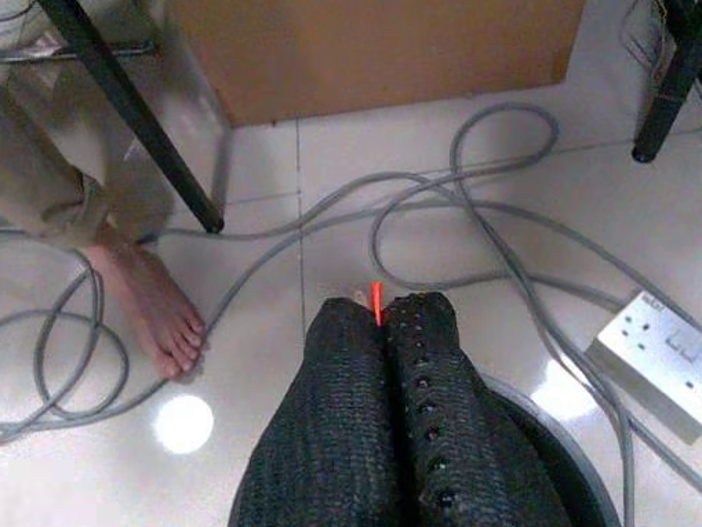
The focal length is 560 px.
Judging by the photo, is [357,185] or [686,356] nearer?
[686,356]

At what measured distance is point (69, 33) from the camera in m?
0.485

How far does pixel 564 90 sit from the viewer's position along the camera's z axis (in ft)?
2.575

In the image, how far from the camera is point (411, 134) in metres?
0.797

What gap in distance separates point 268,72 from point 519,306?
44.4 centimetres

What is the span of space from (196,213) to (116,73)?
229 millimetres

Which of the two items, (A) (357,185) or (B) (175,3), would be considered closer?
(B) (175,3)

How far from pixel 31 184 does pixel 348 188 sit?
0.388 m

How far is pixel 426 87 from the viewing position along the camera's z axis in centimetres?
78.7

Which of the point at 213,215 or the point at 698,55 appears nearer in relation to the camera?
the point at 698,55

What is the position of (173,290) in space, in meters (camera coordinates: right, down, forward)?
(-0.233, 0.035, 0.724)

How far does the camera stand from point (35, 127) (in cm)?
55.5

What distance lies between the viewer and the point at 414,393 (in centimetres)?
6.6

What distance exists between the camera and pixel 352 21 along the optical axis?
673 millimetres

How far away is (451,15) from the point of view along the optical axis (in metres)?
0.675

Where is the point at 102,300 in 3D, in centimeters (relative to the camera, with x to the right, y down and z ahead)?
(-34.2, 5.1, 75.9)

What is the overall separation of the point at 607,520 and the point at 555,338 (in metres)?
0.325
